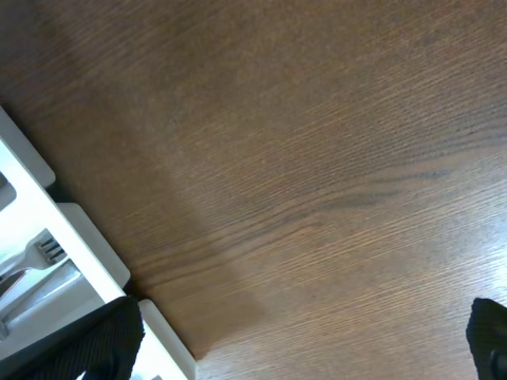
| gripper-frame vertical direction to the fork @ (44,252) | Down. |
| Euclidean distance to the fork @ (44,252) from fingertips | 30.3cm. |
